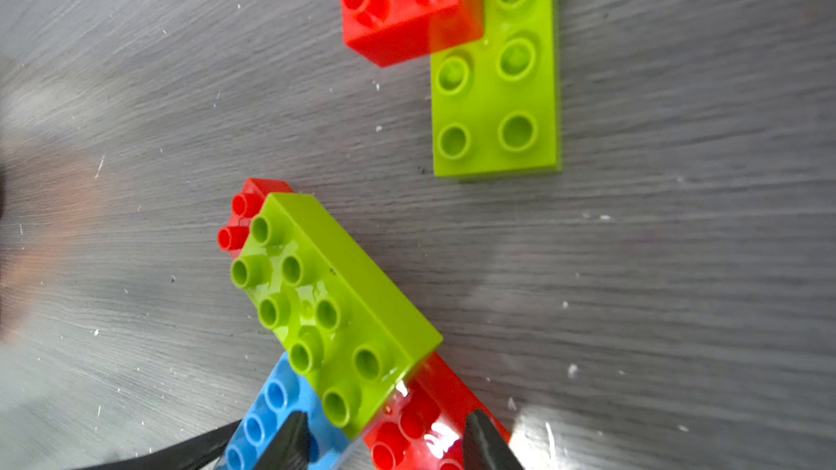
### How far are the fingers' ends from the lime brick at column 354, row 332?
2.7 centimetres

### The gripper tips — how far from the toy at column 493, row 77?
9.0 centimetres

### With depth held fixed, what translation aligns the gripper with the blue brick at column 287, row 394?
left 3.1 centimetres, up 0.1 centimetres

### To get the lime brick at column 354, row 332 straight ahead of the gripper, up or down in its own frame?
up

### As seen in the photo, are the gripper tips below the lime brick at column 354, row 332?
yes

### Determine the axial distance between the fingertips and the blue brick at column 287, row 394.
0.8 centimetres

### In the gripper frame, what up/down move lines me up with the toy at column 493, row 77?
up 7.9 centimetres

